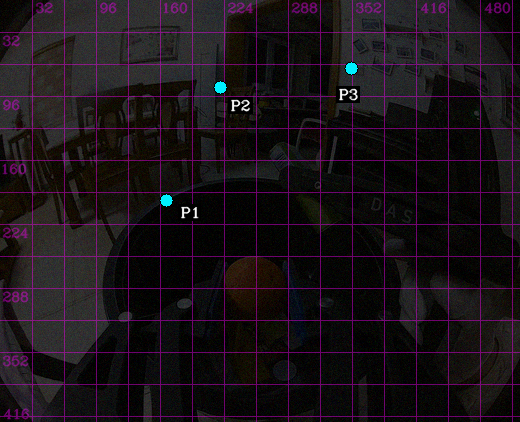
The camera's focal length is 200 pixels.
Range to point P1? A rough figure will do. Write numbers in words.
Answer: Twenty-four centimetres
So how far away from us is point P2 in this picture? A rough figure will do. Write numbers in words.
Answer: Two hundred ninety-five centimetres
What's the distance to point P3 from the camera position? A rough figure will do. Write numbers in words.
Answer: One hundred thirty-seven centimetres
